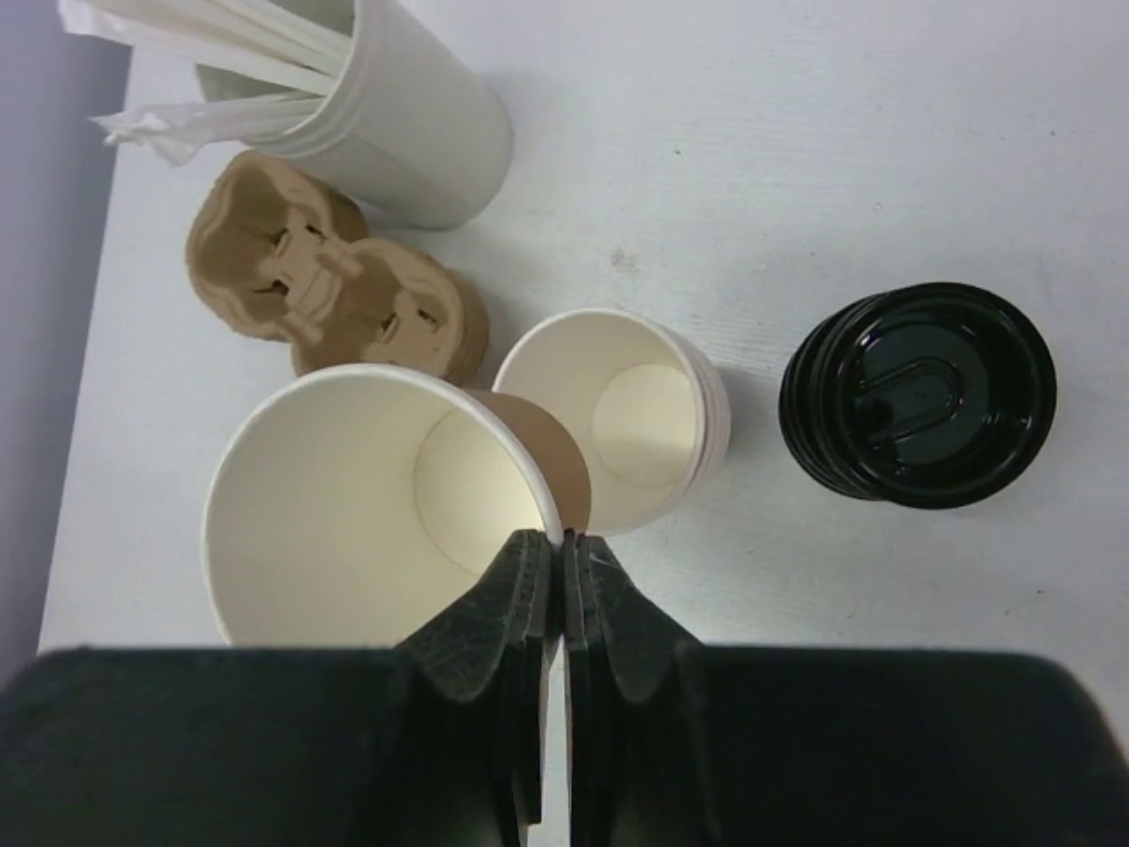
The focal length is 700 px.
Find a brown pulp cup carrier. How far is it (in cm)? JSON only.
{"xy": [256, 251], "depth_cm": 46.8}
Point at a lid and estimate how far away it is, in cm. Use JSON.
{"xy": [942, 383], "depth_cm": 28.8}
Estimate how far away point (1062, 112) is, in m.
0.333
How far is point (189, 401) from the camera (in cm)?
55.5
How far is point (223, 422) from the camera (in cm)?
54.0
